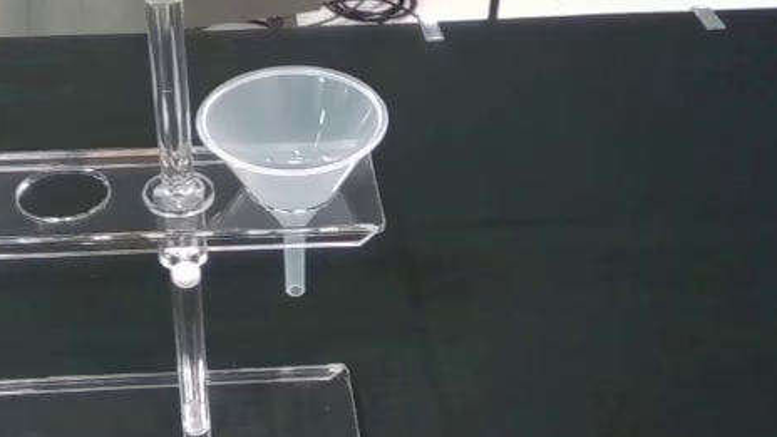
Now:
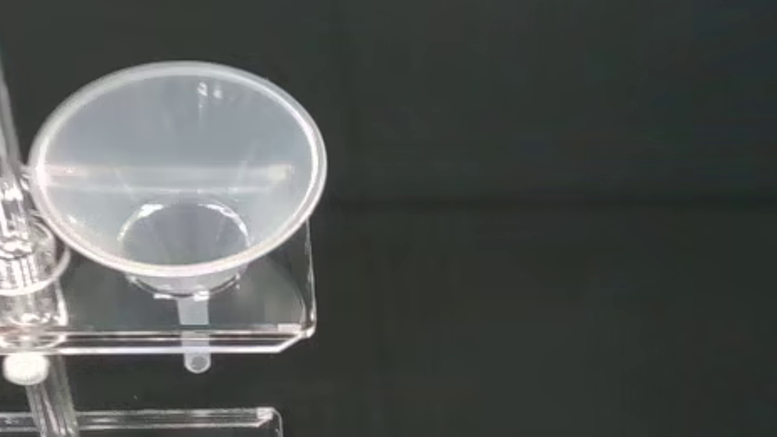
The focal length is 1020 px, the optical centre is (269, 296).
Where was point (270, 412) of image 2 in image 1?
[340, 367]
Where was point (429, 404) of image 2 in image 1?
[463, 360]
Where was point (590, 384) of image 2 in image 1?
[589, 342]
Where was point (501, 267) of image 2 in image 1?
[513, 266]
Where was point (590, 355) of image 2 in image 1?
[588, 323]
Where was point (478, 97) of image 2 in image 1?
[485, 153]
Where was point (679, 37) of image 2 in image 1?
[644, 105]
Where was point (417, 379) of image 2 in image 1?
[453, 343]
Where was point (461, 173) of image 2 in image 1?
[476, 204]
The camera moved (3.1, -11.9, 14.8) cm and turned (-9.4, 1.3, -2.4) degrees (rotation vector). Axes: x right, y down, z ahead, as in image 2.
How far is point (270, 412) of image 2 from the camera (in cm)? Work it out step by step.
In image 1: (340, 367)
Lens distortion: small
With the camera's turn undone = (340, 367) rotated by (9.4, -1.3, 2.4) degrees = (317, 202)
Parallax in y = 202 - 412 = -210 px
Pixels from centre = 202 - 296 = -94 px
Depth = (focal length * move down - pixels from centre * move ahead) / parallax = (1020 * (-11.9) - (-94) * 14.8) / (-210) = (-12138 - (-1391.2)) / (-210) = -10746.8 / (-210) = 51.2 cm
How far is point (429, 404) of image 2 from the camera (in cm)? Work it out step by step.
In image 1: (463, 360)
Lens distortion: small
With the camera's turn undone = (463, 360) rotated by (9.4, -1.3, 2.4) degrees = (440, 200)
Parallax in y = 200 - 404 = -204 px
Pixels from centre = 200 - 296 = -96 px
Depth = (focal length * move down - pixels from centre * move ahead) / parallax = (1020 * (-11.9) - (-96) * 14.8) / (-204) = (-12138 - (-1420.8)) / (-204) = -10717.2 / (-204) = 52.5 cm
